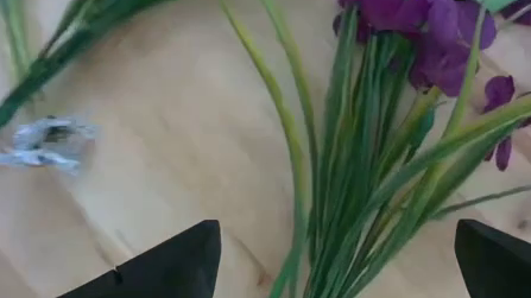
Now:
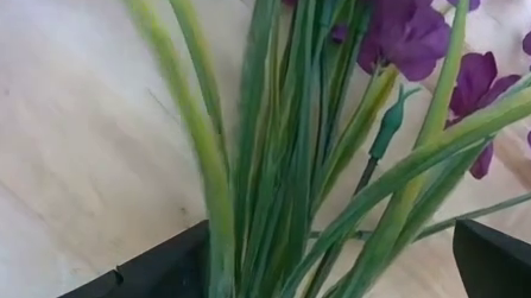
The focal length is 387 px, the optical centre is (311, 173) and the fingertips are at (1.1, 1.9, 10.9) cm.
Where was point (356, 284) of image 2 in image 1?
[390, 248]
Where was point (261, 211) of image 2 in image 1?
[337, 183]
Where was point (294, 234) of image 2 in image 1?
[357, 201]
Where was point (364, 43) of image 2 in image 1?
[411, 72]
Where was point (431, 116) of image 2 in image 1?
[454, 119]
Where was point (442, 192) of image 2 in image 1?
[461, 176]
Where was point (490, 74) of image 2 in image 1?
[509, 91]
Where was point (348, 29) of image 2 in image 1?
[401, 61]
